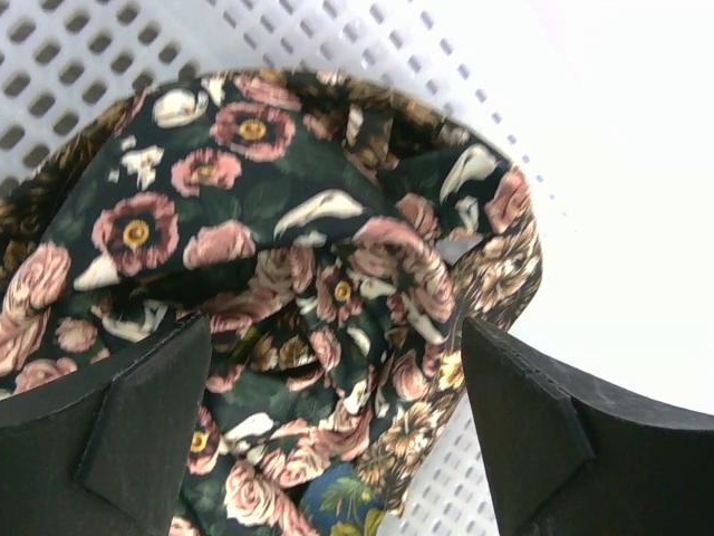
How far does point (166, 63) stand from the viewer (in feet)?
0.60

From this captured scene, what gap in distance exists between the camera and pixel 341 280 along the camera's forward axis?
183mm

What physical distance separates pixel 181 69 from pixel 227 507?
168mm

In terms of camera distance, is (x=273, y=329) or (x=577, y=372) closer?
(x=577, y=372)

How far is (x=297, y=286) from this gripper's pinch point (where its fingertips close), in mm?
31

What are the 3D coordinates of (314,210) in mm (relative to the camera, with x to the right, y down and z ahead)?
(-13, -18, 149)

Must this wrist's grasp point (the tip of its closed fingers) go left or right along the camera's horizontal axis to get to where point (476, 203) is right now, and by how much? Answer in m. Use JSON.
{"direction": "right", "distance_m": 0.052}

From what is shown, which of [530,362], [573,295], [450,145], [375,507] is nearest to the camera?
[530,362]

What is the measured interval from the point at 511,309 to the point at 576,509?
0.468 ft

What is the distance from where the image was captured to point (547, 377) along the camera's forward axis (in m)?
0.10

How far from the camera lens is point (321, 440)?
0.20m

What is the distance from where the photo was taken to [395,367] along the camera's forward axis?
0.19 m

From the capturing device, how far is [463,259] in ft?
0.60

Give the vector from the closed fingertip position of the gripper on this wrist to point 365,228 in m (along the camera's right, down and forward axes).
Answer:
(0.010, -0.031, 0.001)

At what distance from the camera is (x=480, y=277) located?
191 mm

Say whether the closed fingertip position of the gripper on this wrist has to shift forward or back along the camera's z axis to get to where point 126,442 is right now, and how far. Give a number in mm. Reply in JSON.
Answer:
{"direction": "back", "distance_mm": 59}

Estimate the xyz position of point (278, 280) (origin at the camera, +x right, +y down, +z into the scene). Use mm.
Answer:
(-29, 5, 174)

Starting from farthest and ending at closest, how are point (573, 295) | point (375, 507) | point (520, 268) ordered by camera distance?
point (573, 295), point (375, 507), point (520, 268)

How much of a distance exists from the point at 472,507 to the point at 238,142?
0.811ft

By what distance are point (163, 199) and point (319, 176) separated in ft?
0.16

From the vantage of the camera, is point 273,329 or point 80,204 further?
point 273,329

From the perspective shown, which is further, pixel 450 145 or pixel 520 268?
pixel 520 268

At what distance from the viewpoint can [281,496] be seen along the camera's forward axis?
19.6 cm

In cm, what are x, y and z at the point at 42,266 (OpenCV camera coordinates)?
(-9.5, -0.1, 14.2)

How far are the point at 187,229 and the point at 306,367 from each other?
0.250 ft

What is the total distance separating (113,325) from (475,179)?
0.453 ft

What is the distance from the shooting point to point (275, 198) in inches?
5.86
